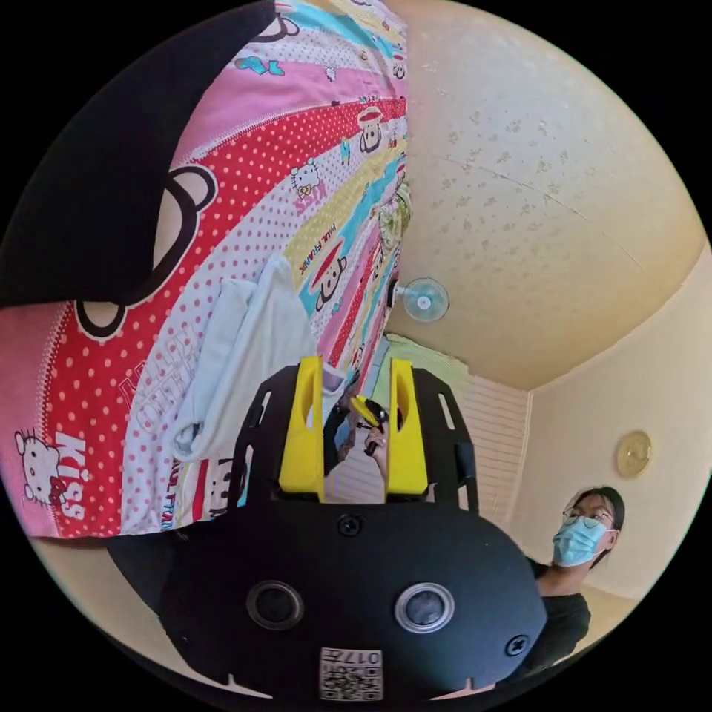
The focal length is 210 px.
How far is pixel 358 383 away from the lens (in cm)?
124.1

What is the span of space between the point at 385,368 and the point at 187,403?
7.027ft

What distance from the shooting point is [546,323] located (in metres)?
1.384

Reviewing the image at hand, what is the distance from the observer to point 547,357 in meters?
1.753

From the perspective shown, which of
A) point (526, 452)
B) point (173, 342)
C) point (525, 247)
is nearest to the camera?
point (173, 342)

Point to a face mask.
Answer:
[578, 541]

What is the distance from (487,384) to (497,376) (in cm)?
17.9

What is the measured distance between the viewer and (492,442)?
7.704 ft

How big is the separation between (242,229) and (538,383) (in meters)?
3.373

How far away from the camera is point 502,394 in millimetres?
2575

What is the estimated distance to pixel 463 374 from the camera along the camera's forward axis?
244.4 centimetres

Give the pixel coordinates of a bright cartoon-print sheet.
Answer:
(252, 156)

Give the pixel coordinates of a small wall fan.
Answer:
[424,300]

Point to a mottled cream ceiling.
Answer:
[535,171]

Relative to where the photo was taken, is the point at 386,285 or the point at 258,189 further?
the point at 386,285

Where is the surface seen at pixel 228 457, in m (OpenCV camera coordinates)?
(-0.230, 0.165, 0.303)

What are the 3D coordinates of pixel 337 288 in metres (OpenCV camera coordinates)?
(-0.065, -0.229, 0.616)

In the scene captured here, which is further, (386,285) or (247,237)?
(386,285)

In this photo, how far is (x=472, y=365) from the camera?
8.181 ft

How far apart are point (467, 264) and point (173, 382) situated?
164.7 centimetres

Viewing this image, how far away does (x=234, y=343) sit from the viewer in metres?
0.270

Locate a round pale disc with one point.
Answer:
(634, 453)
